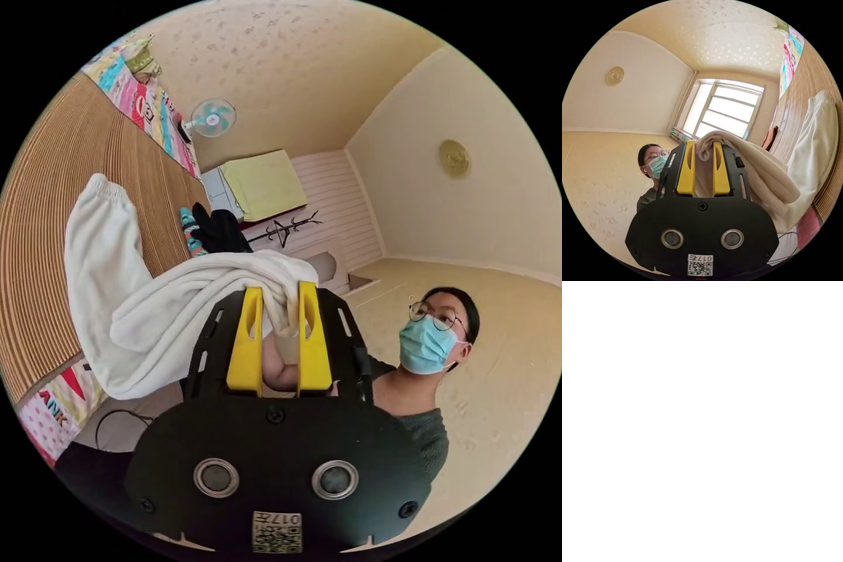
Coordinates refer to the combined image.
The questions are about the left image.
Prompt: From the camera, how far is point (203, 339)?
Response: around 0.077 m

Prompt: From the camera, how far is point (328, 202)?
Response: around 2.925 m

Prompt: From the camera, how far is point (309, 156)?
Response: around 2.679 m

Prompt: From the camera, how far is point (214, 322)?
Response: around 0.086 m

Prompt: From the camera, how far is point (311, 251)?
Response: around 3.050 m

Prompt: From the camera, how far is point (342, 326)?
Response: around 0.087 m

